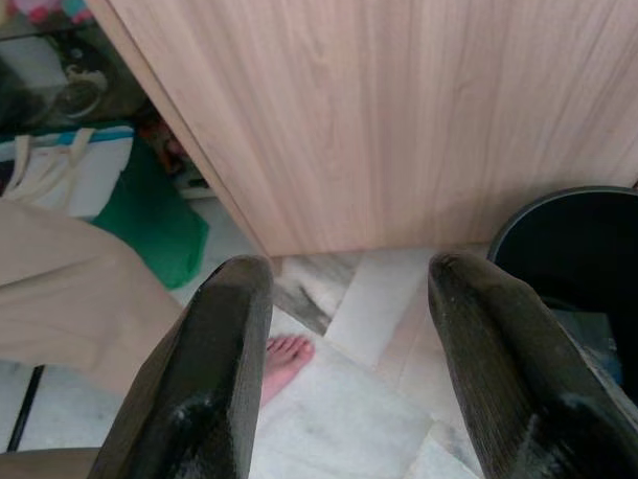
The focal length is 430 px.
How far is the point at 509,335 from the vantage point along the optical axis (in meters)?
0.066

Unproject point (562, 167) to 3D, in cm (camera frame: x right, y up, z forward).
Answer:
(30.7, 9.1, 53.8)

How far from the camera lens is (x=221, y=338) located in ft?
0.211

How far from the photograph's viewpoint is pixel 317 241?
2.434 ft

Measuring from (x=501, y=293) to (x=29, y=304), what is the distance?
332 mm

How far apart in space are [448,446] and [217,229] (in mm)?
616

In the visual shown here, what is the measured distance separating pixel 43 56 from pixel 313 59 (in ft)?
2.775

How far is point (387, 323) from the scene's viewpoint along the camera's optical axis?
2.552 ft

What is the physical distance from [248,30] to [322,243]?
425 mm

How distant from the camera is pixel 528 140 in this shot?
19.50 inches

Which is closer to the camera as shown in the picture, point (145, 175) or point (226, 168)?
point (226, 168)

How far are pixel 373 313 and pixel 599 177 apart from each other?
0.417 m

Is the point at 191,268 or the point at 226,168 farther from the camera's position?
the point at 191,268

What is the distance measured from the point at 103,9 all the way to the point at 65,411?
0.775 metres

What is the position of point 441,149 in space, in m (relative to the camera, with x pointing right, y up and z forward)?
(0.147, 0.109, 0.511)

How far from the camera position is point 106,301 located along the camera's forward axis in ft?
1.186

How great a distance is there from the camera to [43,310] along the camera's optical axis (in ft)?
1.025

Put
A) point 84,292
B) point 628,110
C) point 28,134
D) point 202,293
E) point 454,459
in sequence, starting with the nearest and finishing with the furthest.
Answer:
point 202,293 < point 84,292 < point 628,110 < point 454,459 < point 28,134

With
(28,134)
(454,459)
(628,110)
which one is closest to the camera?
(628,110)

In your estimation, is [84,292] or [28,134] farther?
[28,134]

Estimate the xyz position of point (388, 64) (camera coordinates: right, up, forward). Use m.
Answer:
(0.066, 0.166, 0.403)

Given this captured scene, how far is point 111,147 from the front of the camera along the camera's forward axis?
2.634 feet

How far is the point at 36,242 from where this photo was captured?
318 mm
